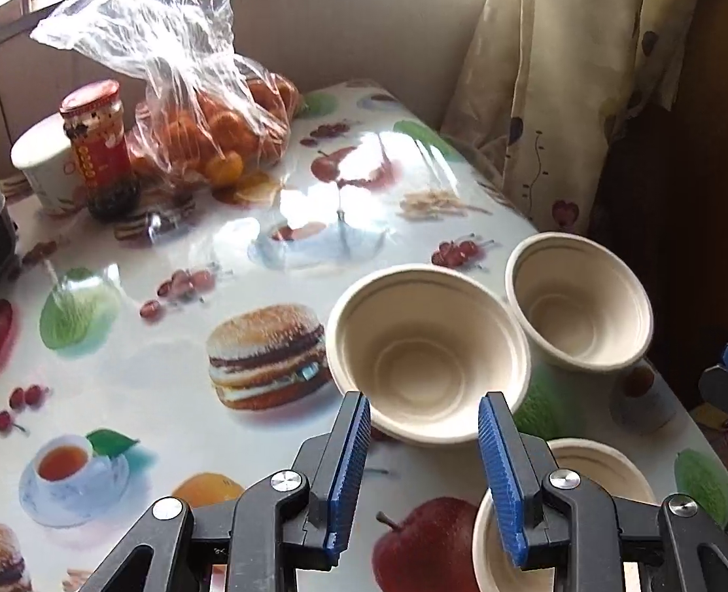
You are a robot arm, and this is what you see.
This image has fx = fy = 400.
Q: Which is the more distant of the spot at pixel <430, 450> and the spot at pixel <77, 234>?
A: the spot at pixel <77, 234>
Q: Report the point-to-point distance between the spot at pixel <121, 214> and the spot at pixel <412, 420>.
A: 36cm
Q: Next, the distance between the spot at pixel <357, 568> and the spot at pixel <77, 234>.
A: 40cm
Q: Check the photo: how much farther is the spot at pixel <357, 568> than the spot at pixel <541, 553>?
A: 14cm
